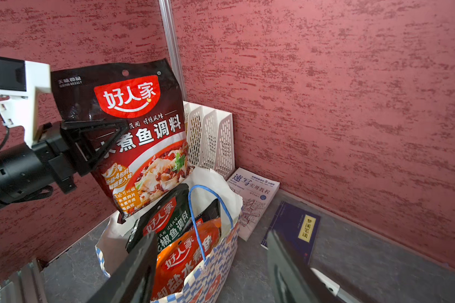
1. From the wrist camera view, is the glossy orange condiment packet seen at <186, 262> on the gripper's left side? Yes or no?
yes
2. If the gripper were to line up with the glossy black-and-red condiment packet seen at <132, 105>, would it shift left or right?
left
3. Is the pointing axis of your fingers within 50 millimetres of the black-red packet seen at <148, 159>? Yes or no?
no
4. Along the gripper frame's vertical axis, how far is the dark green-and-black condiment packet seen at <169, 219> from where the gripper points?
down 287 millimetres
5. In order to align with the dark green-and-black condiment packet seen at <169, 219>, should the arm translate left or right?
left
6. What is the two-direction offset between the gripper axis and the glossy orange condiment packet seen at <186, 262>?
left 48 millimetres / down 274 millimetres
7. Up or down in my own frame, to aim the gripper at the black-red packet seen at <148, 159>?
down
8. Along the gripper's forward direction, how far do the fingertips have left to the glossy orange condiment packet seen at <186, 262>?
about 159 millimetres
